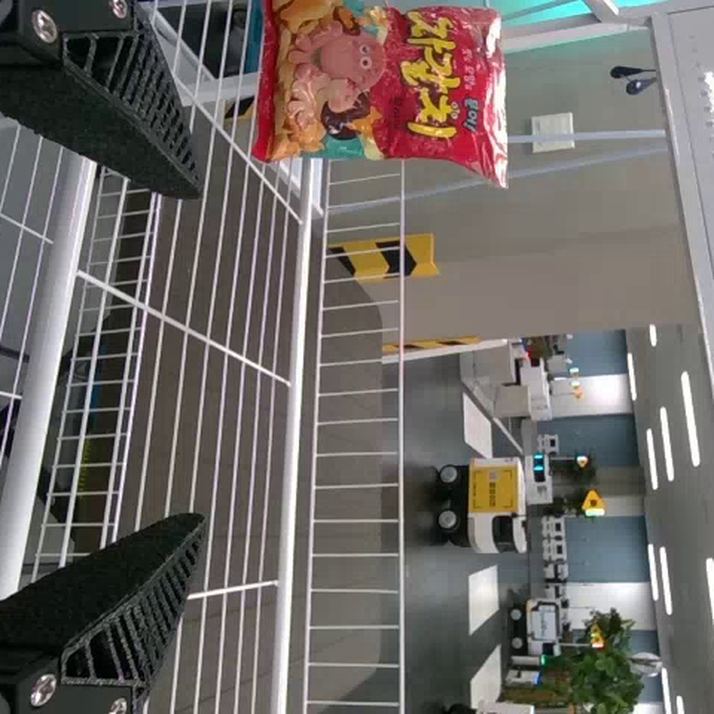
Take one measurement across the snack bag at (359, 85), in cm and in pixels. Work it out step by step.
True size ≈ 21.5 cm
Endpoints: (261, 77), (502, 98)
Size in pixels = √((502 − 261)² + (98 − 77)²) = 242 px
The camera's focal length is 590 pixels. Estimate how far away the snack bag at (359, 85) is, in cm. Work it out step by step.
Distance from the camera = focal length × true size ÷ size in pixels = 590 × 21.5 ÷ 242 = 52.4 cm
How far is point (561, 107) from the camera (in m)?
1.73
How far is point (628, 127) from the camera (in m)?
1.66
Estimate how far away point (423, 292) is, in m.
1.89
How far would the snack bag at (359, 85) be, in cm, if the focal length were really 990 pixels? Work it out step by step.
Distance from the camera = focal length × true size ÷ size in pixels = 990 × 21.5 ÷ 242 = 88.0 cm
